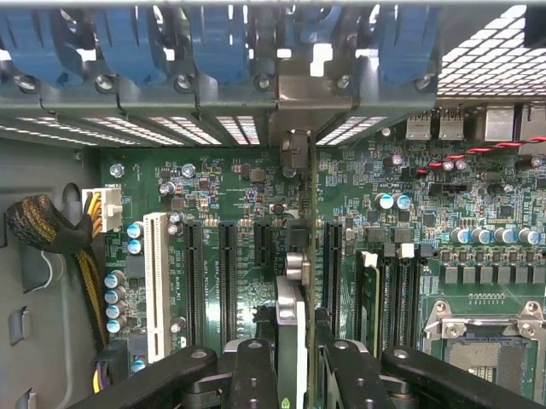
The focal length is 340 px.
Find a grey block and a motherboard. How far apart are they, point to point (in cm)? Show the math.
Grey block: pixel (133, 262), depth ≈ 19.7 cm
Motherboard: pixel (429, 264), depth ≈ 20.2 cm
Gap across the image ≈ 17.6 cm
Depth gap = 20.2 - 19.7 = 0.5 cm
Distance = √(gap across the image² + depth gap²) = √(17.6² + 0.5²) = 17.6 cm
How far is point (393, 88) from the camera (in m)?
0.086
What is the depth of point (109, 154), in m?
0.196
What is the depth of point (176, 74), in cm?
8.5
